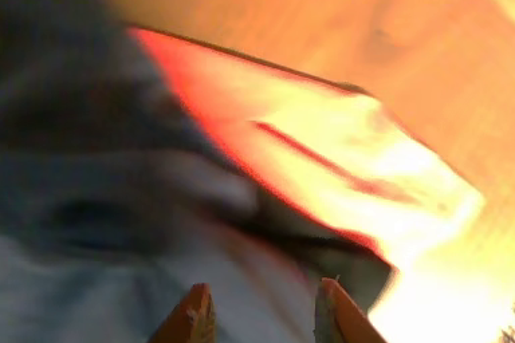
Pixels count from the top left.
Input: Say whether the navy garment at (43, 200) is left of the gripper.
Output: Yes.
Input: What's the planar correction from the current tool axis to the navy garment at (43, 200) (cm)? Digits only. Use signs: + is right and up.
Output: (-13.2, -6.0)
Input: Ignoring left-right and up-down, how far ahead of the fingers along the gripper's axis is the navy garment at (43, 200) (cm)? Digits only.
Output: 15.4
